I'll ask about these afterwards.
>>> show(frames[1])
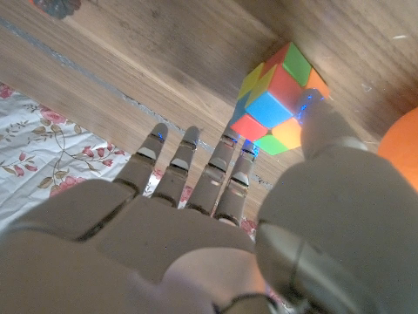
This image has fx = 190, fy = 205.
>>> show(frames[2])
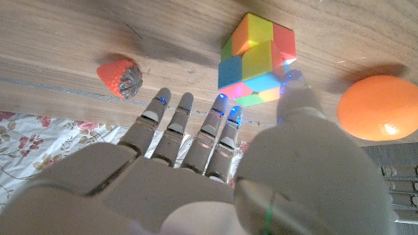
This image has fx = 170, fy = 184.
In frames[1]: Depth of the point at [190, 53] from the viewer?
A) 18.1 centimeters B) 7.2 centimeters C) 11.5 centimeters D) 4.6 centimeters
A
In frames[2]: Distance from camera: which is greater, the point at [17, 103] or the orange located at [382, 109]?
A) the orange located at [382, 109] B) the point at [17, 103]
B
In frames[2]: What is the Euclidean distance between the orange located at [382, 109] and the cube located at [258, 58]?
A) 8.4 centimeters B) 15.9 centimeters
B
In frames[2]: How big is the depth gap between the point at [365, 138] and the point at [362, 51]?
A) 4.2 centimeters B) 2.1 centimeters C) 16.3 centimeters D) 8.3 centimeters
A
